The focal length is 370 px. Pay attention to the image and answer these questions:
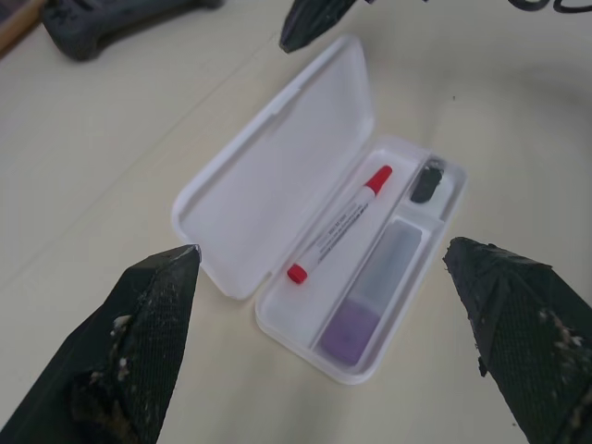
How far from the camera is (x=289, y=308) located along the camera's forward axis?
0.809ft

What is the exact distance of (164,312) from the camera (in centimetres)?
7.6

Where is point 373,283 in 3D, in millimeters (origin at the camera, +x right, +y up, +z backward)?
(55, -42, -256)

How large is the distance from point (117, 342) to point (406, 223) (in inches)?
9.75

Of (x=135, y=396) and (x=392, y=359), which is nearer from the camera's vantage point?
(x=135, y=396)

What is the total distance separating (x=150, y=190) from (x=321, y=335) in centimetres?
18.6

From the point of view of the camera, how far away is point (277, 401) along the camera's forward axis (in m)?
0.217

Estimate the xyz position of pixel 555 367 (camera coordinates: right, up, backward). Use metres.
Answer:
(0.046, -0.025, -0.063)

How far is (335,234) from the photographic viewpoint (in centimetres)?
26.8

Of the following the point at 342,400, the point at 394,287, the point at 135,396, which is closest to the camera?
the point at 135,396

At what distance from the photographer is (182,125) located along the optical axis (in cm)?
34.6

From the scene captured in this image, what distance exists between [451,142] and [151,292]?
320 mm

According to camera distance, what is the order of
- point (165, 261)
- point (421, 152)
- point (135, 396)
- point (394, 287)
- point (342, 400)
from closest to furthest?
point (135, 396) → point (165, 261) → point (342, 400) → point (394, 287) → point (421, 152)

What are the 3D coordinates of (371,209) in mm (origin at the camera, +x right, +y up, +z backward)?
(60, 12, -289)

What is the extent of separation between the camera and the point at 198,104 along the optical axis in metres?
0.361

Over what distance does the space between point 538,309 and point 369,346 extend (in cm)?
17.8

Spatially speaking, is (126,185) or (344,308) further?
(126,185)

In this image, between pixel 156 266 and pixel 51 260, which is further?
pixel 51 260

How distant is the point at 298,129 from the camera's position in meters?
0.239

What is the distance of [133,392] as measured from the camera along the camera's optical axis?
0.063 metres

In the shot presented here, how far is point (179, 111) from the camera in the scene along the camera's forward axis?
0.356 metres

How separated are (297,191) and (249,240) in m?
0.055

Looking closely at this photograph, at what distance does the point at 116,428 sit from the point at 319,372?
182 millimetres
